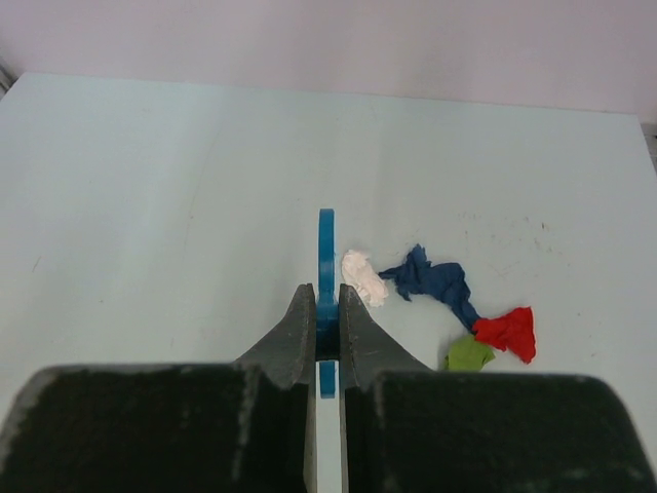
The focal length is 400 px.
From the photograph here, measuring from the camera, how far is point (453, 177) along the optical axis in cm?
58.6

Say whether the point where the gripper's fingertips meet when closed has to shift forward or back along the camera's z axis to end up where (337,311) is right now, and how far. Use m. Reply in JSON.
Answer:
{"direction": "back", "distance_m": 0.036}

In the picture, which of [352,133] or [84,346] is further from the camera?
[352,133]

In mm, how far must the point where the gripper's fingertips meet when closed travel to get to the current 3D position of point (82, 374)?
117

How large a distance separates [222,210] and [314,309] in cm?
49.1

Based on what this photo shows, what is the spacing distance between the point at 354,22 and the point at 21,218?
569mm

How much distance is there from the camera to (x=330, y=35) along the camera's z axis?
60.7 cm

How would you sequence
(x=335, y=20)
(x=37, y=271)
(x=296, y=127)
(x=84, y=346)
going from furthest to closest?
(x=296, y=127)
(x=335, y=20)
(x=37, y=271)
(x=84, y=346)

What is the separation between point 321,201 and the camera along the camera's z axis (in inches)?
22.60

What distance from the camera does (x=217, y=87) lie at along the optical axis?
71.1 centimetres

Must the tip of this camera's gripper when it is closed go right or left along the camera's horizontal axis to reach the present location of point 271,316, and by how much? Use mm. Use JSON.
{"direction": "left", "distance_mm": 74}

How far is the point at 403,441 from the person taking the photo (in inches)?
1.23

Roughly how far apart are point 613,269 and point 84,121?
84.2cm

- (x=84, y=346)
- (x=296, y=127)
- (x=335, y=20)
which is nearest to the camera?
(x=84, y=346)

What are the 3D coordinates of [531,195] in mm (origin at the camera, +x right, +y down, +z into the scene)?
(280, -76, 565)

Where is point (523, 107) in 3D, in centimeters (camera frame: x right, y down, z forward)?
(31.1, -23.2, 65.3)

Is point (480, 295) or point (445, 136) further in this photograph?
point (445, 136)

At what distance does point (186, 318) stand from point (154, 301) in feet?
0.17

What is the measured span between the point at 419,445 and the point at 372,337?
63mm

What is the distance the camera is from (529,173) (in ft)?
1.92

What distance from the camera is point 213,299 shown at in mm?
506

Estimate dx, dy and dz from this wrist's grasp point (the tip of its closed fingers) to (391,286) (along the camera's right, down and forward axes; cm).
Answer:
(7.4, 2.9, 35.5)

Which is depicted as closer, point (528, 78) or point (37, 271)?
point (37, 271)

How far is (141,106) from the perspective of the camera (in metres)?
0.70

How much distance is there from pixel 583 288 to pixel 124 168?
26.54 inches

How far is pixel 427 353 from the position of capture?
46.1 cm

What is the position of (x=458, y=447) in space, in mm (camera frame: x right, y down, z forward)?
(10, 15, 31)
